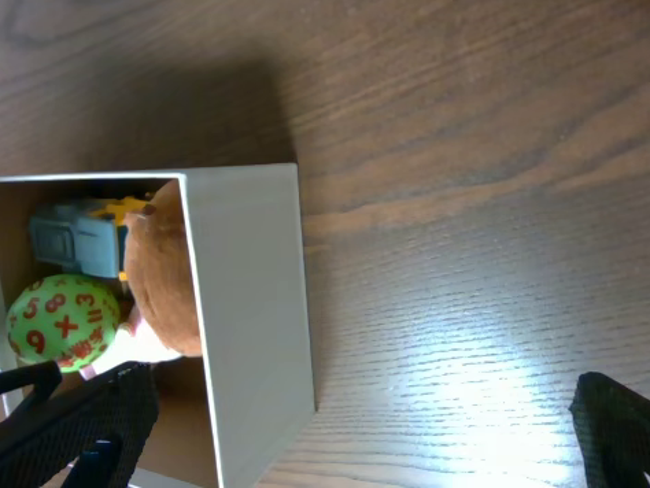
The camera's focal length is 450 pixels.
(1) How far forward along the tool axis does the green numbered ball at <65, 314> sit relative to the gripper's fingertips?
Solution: About 6.7in along the axis.
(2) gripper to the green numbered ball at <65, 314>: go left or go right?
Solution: Easy: left.
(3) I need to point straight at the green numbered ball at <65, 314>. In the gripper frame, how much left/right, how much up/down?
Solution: It's 7.7in left and 3.7in down.
